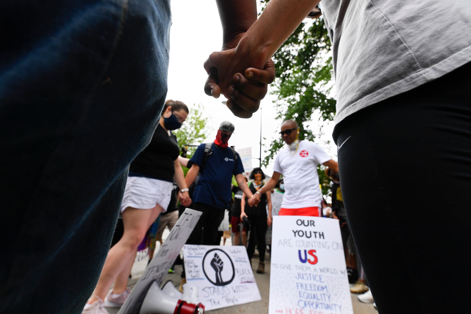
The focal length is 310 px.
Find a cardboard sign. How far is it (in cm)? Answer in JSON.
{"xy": [220, 276], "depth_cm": 248.1}
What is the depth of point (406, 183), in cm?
83.3
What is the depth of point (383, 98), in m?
0.862
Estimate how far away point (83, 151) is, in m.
0.681
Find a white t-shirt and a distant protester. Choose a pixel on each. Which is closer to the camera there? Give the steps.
White t-shirt: at (301, 174), depth ≈ 305.9 cm
Distant protester: at (257, 217), depth ≈ 406.9 cm
Depths: 305.9 < 406.9
Closer: white t-shirt
